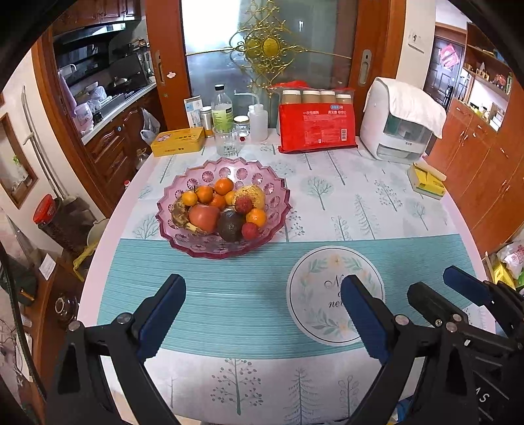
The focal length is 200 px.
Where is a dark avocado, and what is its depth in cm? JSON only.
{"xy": [230, 225], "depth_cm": 36.8}
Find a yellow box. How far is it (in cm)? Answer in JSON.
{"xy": [184, 141], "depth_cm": 59.9}
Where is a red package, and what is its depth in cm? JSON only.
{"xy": [308, 126], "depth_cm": 55.5}
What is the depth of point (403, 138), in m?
0.524
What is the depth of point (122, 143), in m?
1.271
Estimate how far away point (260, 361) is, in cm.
27.3
